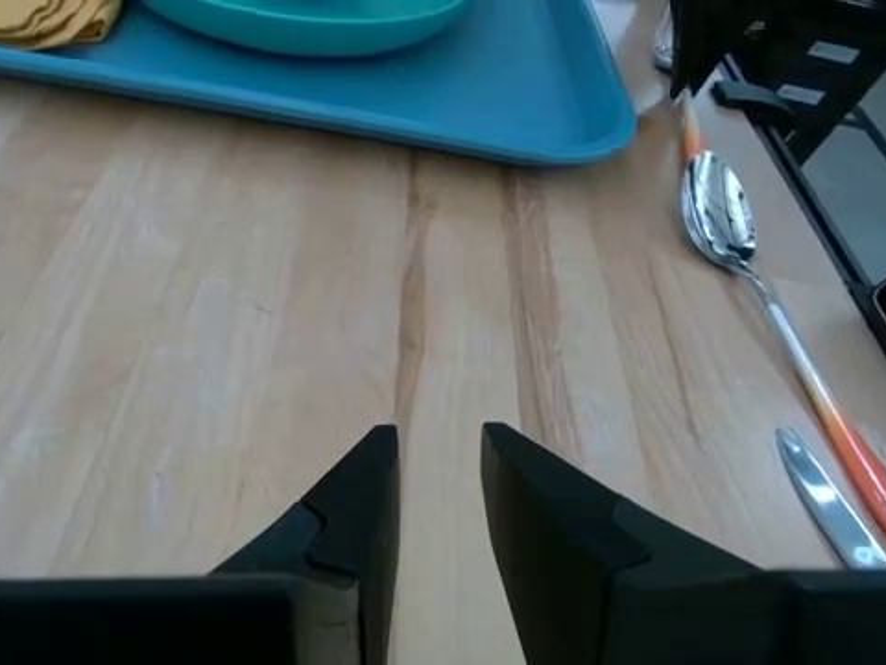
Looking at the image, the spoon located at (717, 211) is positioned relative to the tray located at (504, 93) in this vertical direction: down.
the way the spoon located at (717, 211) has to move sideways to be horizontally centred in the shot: left.
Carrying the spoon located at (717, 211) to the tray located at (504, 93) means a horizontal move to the left in the frame.
